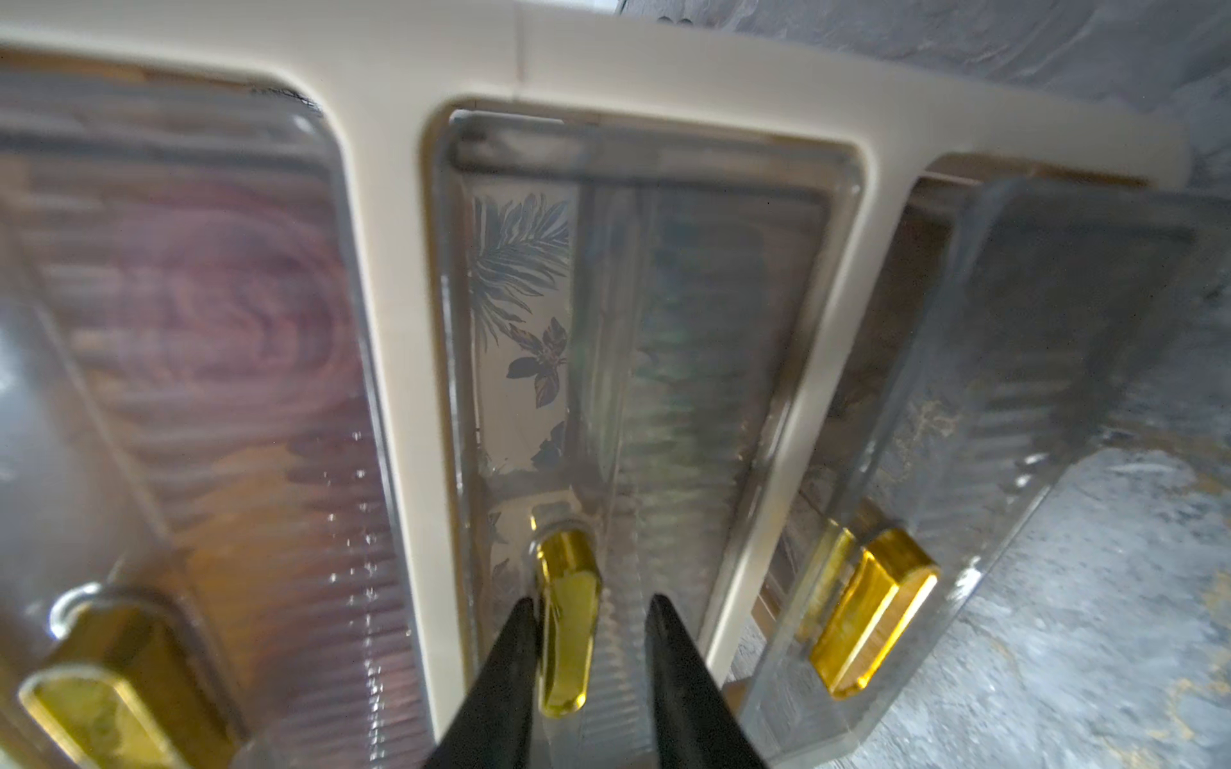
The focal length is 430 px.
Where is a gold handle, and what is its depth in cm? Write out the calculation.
Position in the image: (566, 619)
Edges: (543, 623), (596, 621)
Apparent size = √((596 - 543)² + (623 - 621)²) = 53 px
Physical size ≈ 1.1 cm
Depth = focal length · physical size / apparent size = 430 · 1.1 / 53 = 8.9 cm
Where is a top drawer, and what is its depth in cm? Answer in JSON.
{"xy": [199, 319], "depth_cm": 5.7}
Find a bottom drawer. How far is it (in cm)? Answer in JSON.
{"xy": [1066, 399], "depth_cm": 10.2}
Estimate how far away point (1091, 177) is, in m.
0.079
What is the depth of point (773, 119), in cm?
6.1
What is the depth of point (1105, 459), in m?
0.106
